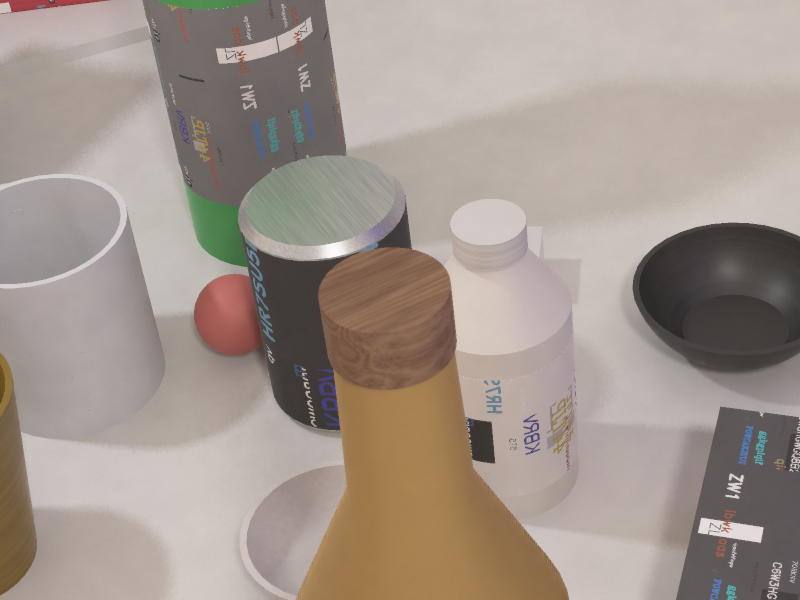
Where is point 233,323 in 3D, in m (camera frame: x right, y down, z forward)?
(-0.079, 0.011, 0.795)

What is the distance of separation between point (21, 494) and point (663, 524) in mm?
272

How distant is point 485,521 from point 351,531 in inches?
1.31

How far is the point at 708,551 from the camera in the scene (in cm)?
61.6

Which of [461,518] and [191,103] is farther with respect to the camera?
[191,103]

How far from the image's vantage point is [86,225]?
807mm

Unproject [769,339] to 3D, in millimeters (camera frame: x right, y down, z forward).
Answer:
(174, 19, 786)

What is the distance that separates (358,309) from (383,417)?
0.03m

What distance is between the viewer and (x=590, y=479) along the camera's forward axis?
0.73 m

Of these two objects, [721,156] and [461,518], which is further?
[721,156]

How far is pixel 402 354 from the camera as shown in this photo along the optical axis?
0.37 m

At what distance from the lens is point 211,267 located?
2.879 ft

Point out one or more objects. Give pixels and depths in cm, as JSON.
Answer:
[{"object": "bowl", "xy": [724, 294], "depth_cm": 81.4}, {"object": "ball", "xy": [228, 315], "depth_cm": 79.5}]

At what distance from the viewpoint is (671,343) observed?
75.9 cm

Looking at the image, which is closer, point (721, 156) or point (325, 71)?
point (325, 71)

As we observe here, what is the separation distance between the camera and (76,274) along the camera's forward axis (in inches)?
28.89

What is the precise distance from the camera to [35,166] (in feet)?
3.17

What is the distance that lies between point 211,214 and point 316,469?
0.19 metres
